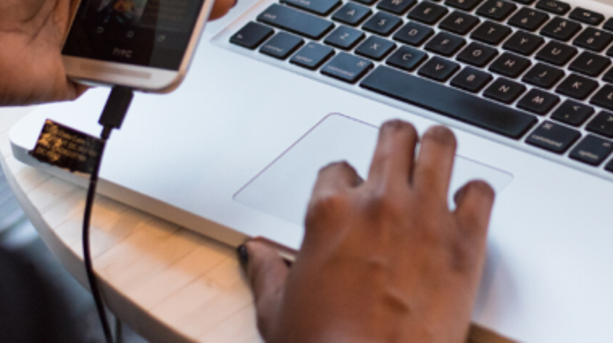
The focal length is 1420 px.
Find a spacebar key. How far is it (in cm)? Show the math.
Location: (449, 102)
Edge pixels: (365, 78), (529, 128)
Span in the image = √((529 − 365)² + (128 − 78)²) = 171 px
Actual span ≈ 8.1 cm
Depth = focal length × actual span / span in the image = 1420 × 8.1 / 171 = 67.3 cm
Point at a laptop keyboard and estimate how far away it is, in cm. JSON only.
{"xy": [529, 66], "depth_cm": 69.0}
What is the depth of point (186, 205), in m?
0.628
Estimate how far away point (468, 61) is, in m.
0.696
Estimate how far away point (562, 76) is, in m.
0.682
